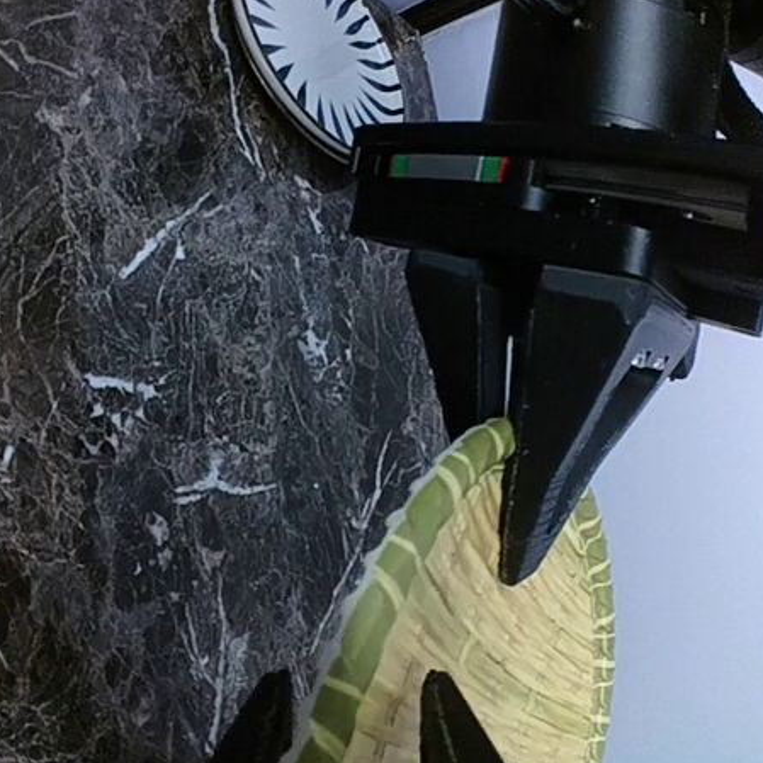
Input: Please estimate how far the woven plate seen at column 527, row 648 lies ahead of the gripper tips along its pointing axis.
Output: 0.042 m.
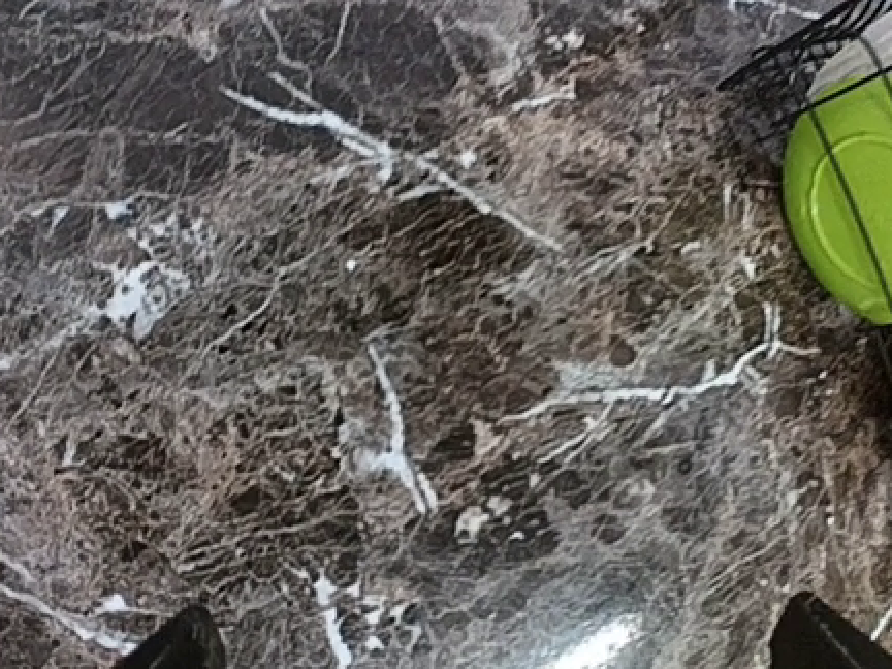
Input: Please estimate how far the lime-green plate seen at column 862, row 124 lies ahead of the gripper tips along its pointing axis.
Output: 0.281 m.
